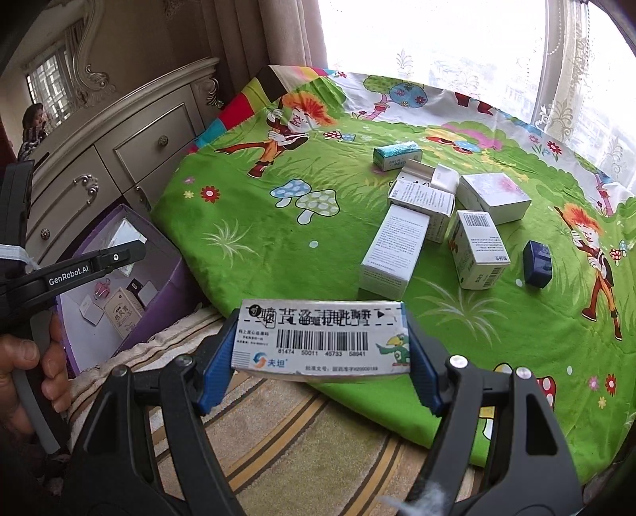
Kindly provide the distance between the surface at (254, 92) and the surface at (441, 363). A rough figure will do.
0.50 m
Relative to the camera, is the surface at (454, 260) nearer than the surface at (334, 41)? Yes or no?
yes
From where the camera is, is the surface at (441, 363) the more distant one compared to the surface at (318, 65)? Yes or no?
no
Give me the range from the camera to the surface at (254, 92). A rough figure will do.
0.40 m
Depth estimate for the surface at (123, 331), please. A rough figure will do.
0.25 m
